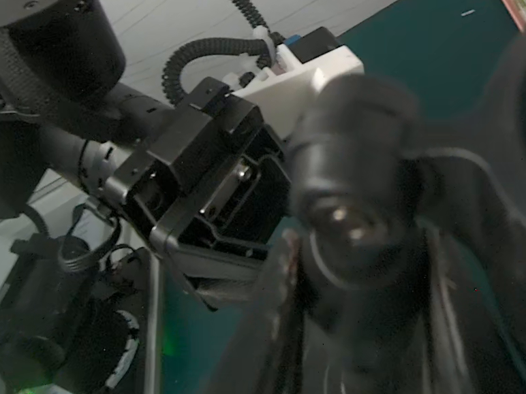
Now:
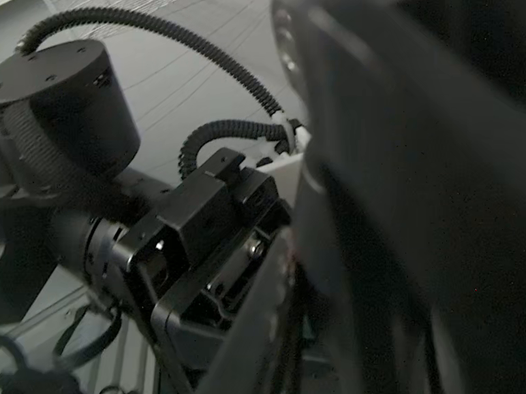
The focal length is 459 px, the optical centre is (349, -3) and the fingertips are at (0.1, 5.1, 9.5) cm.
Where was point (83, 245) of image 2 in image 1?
[76, 159]
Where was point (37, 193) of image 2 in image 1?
[25, 111]
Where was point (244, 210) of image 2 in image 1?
[232, 139]
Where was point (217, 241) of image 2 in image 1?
[207, 168]
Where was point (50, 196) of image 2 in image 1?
[37, 115]
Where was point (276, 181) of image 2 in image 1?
[261, 109]
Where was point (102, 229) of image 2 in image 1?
[93, 147]
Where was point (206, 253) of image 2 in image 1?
[197, 179]
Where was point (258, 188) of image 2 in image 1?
[244, 118]
